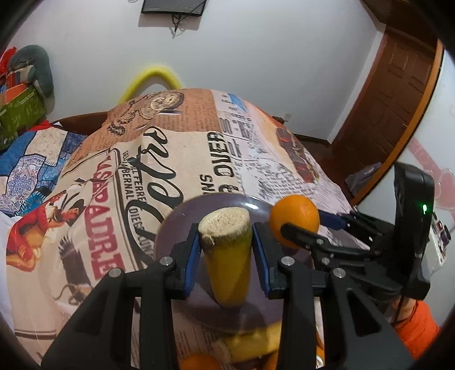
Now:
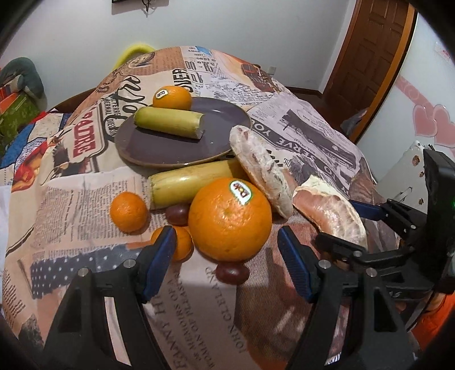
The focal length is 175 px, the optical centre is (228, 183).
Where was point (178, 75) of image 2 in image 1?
[214, 144]
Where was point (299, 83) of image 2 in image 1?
[310, 131]
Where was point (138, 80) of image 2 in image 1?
[165, 138]
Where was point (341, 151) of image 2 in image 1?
hidden
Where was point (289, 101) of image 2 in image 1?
[329, 197]
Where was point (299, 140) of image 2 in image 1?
hidden
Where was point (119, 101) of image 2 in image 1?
[143, 174]
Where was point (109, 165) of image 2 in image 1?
hidden
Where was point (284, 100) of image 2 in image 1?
[325, 196]
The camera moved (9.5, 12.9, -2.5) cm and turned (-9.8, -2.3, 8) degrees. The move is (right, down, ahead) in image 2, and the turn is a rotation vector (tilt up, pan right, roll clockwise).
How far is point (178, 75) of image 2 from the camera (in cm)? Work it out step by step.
Match in image 1: (214, 144)
Lens distortion: too large to triangulate
Depth ≈ 36.1 cm
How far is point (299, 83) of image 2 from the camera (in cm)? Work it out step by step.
Match in image 1: (310, 131)
Lens distortion: too large to triangulate
Depth ≈ 173.5 cm
